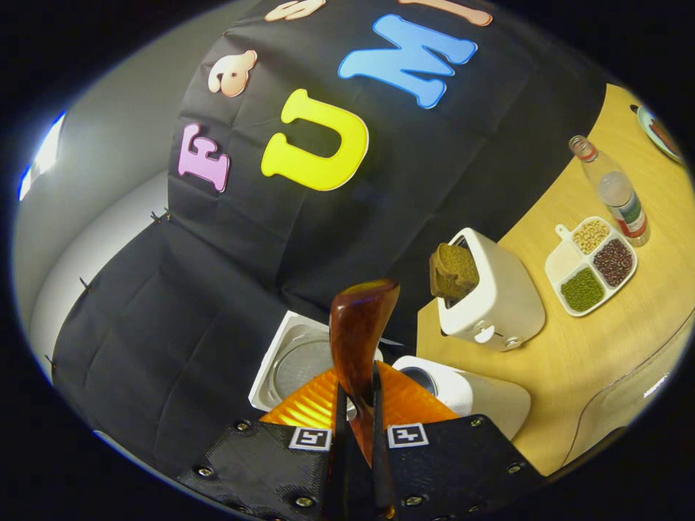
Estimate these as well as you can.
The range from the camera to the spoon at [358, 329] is 8.8 centimetres.
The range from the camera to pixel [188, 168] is 73.8 centimetres.
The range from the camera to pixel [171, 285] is 81.6 centimetres.
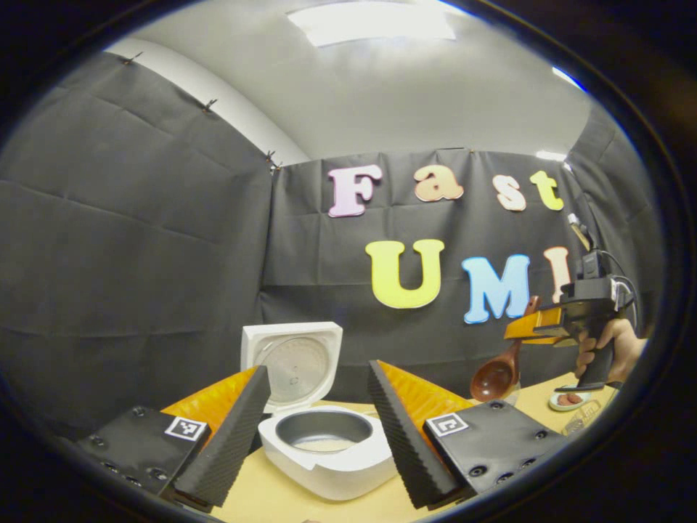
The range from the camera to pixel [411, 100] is 186.7 centimetres.
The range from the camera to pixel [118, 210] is 42.6 centimetres.
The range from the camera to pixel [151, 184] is 54.8 centimetres.
